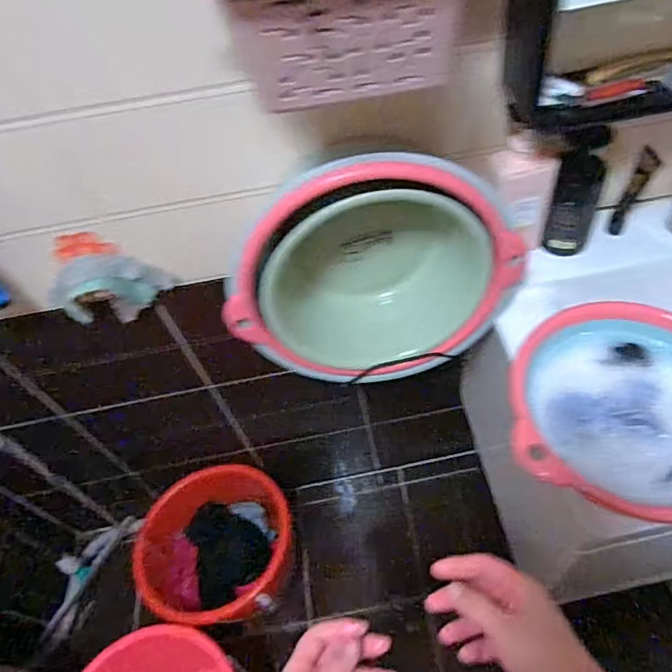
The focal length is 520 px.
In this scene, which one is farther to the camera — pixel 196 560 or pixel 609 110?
pixel 196 560

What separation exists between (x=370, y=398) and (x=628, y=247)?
0.729 meters

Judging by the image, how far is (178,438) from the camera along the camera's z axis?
1.410m

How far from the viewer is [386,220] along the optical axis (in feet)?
2.543

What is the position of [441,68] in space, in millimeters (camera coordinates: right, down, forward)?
(91, -228, 425)

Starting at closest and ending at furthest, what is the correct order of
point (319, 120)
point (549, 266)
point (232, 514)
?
point (319, 120), point (549, 266), point (232, 514)

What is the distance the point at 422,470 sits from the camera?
4.844 feet

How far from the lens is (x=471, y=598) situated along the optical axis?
1.366ft

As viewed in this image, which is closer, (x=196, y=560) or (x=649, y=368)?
(x=649, y=368)

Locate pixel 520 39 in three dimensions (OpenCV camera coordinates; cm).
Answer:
(22.6, -36.2, 59.9)

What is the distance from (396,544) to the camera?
147.0 centimetres

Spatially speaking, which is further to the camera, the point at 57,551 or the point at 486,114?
the point at 57,551

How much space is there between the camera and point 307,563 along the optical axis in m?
1.456

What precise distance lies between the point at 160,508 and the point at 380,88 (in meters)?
1.198

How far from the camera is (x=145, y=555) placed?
1.288 metres

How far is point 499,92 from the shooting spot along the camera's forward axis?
2.121ft

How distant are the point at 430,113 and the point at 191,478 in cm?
109.6

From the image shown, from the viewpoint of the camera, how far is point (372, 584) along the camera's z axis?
1446 millimetres

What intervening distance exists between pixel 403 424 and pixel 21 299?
2.980 feet

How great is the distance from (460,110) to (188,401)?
1033 mm

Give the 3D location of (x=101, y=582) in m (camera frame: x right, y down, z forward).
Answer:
(-0.659, 0.701, 1.568)

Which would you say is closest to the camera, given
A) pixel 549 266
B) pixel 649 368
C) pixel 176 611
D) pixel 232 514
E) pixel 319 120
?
pixel 649 368

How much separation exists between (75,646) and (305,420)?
885 millimetres
